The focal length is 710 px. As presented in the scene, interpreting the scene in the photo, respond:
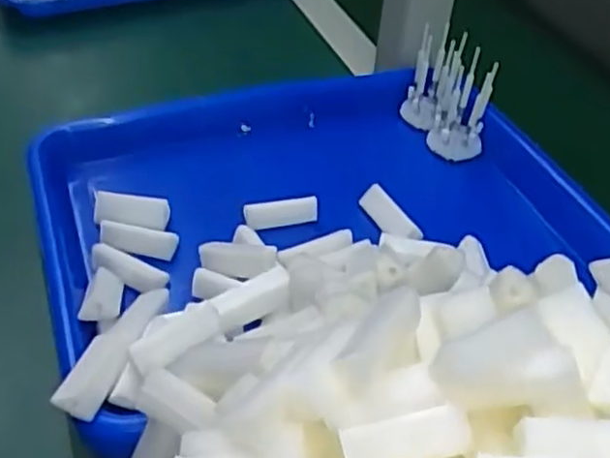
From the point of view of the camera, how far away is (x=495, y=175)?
538 millimetres

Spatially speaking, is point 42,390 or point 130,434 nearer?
point 130,434

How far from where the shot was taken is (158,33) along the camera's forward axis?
0.718m

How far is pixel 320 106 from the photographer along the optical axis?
552 millimetres

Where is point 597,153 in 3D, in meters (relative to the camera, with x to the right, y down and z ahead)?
(0.751, -0.195, 1.844)

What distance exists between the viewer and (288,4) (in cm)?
75.0

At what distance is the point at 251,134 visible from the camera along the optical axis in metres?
0.535

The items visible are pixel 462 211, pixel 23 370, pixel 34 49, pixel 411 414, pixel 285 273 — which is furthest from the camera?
pixel 23 370

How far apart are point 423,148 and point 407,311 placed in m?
0.300

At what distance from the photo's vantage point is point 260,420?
25.5 centimetres

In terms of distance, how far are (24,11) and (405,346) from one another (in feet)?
1.979

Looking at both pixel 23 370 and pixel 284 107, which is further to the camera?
pixel 23 370

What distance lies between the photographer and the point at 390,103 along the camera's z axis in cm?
55.7

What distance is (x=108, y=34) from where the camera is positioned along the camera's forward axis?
27.88 inches

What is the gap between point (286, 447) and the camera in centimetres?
25.2

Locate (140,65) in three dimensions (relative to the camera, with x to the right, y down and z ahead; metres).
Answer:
(-0.167, -0.167, 0.713)

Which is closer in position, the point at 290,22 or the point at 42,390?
the point at 290,22

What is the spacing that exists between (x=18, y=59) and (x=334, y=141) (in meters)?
0.353

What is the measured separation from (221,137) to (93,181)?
98 millimetres

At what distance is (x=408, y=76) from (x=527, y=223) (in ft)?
0.480

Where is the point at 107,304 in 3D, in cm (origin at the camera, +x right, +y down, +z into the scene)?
(-10.4, 4.0, 37.2)

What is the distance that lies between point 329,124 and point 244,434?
348 millimetres

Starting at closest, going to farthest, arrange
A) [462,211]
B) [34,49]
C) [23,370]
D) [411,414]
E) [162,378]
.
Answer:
[411,414], [162,378], [462,211], [34,49], [23,370]
